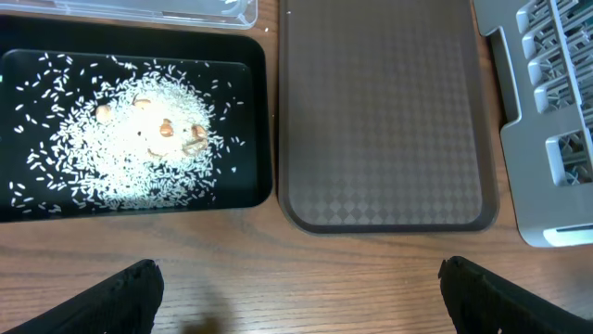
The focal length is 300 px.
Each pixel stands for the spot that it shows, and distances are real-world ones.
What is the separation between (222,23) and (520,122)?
418 millimetres

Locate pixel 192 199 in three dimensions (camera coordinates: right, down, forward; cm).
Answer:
(-11.1, 3.4, 31.2)

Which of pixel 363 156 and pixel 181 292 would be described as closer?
pixel 181 292

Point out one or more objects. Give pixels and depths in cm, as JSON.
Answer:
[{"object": "black tray", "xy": [250, 181], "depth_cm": 33.3}]

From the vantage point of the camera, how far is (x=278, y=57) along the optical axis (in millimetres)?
372

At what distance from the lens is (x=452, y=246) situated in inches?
15.10

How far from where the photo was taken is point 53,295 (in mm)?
269

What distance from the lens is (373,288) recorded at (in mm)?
347

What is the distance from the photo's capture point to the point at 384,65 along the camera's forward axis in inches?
16.22

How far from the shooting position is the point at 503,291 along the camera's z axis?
6.8cm

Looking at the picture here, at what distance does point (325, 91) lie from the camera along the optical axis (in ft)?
1.25

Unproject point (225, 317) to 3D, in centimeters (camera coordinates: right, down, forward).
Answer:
(-7.4, 15.1, 30.2)

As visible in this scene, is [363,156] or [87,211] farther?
[363,156]

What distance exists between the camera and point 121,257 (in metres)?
0.29

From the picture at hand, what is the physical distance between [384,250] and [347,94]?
199 mm

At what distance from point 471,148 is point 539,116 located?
0.09 meters

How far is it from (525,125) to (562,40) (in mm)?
108
